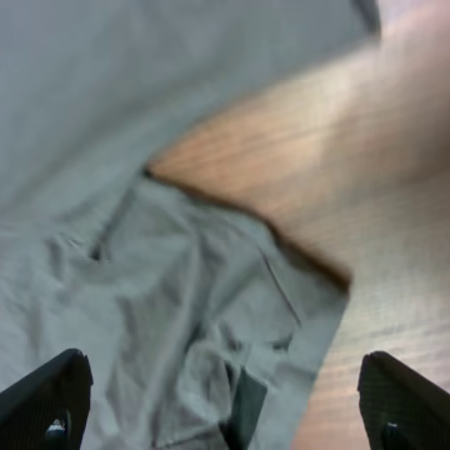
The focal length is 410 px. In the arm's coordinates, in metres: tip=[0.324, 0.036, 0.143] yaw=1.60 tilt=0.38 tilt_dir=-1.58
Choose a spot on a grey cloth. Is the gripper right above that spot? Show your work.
Grey cloth: at (9, 101)
Where the gripper would land: (327, 182)
Error right in the picture ≈ -0.237 m
Error up in the picture ≈ 0.032 m
Picture right, in the arm's axes = (cos(yaw), sin(yaw)) = (cos(1.60), sin(1.60)) = (-0.029, 1.000)
Picture up, in the arm's axes = (-sin(yaw), cos(yaw)) = (-1.000, -0.029)
Move = error right · picture right + error up · picture up = -0.237 · (-0.029, 1.000) + 0.032 · (-1.000, -0.029) = (-0.025, -0.238) m
Target = tip + move = (0.324, 0.036) + (-0.025, -0.238) = (0.299, -0.202) m
Distance to move = √((-0.025)² + (-0.238)²) = 0.239 m
Lined up (within 0.02 m)? 0.239 ≥ 0.02, so no
